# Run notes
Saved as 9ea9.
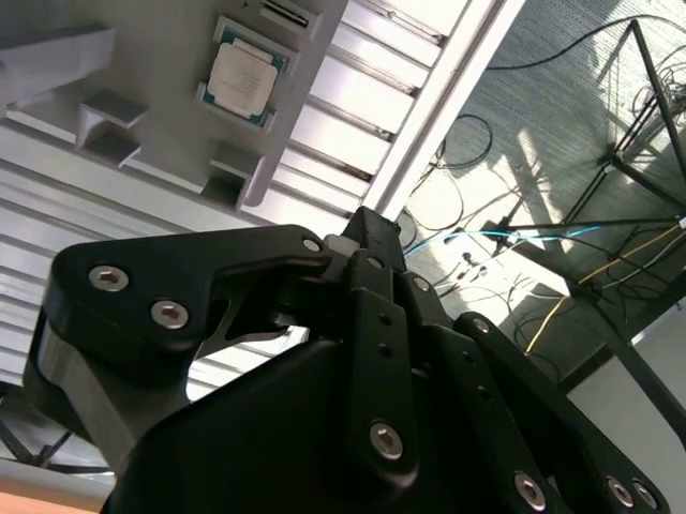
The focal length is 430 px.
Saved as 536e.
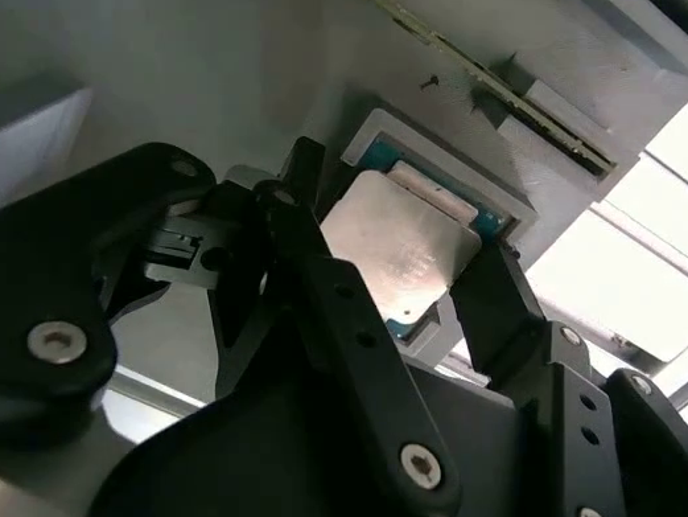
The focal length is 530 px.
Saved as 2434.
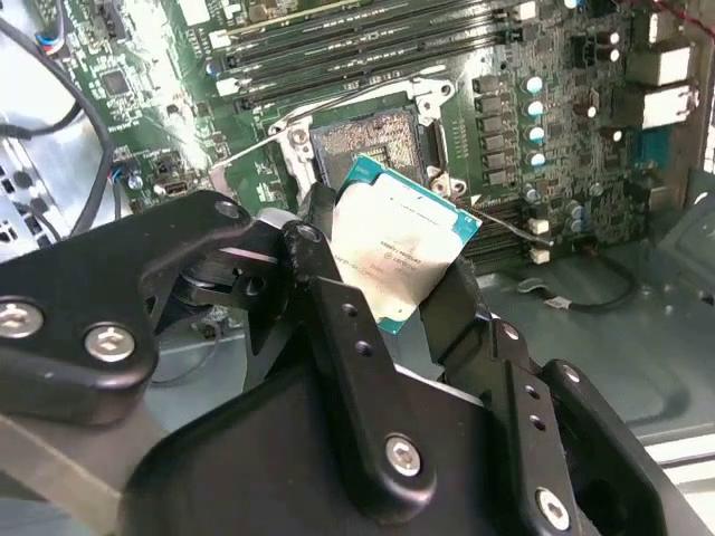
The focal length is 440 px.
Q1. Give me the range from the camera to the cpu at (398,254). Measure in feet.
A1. Roughly 0.5 ft

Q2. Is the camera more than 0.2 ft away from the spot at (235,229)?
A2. Yes

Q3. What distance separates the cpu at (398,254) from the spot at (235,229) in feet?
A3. Roughly 0.2 ft

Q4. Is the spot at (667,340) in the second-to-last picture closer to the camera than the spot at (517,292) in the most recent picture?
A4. Yes

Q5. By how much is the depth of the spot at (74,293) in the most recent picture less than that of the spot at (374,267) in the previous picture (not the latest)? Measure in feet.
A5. 0.3 ft

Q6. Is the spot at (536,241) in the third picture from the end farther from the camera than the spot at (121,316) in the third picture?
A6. Yes

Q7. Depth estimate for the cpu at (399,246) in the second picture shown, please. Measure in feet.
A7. Roughly 0.5 ft

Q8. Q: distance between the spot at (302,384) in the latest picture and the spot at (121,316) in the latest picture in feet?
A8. Roughly 0.1 ft

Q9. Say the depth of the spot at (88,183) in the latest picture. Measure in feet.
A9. Roughly 0.9 ft

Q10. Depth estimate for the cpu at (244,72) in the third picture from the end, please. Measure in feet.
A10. Roughly 1.0 ft

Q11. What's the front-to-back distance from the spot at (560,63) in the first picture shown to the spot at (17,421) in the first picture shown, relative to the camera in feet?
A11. Roughly 2.5 ft

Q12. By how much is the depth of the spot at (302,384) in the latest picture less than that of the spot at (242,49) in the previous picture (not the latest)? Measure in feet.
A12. 0.2 ft

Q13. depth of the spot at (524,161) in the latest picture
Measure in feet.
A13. Roughly 0.9 ft

